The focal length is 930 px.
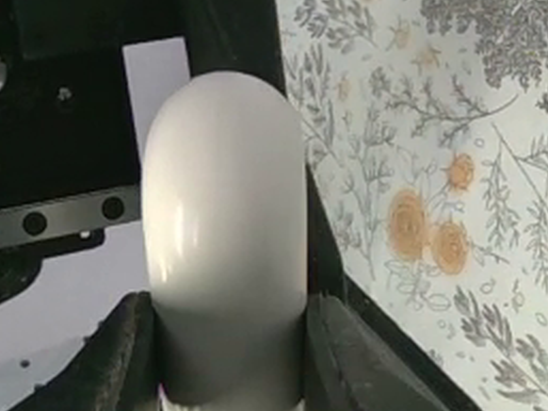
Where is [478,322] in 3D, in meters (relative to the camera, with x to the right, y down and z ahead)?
(0.100, 0.057, 0.457)

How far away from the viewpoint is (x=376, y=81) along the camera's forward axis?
1.769ft

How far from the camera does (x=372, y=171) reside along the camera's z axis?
0.547 m

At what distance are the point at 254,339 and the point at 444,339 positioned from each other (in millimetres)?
364

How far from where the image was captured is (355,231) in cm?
56.5

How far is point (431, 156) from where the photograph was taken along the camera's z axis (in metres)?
0.490

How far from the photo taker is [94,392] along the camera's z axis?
0.098 m

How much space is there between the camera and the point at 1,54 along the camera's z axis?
22.3 centimetres

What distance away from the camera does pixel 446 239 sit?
1.575 ft

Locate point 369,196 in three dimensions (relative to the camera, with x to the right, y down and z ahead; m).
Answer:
(0.056, -0.005, 0.547)

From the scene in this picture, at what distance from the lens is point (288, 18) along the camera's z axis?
2.110 feet

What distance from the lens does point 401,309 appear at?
0.517m

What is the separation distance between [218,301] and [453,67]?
0.369m

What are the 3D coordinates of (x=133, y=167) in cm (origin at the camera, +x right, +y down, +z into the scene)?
(-3.7, -1.0, 23.8)
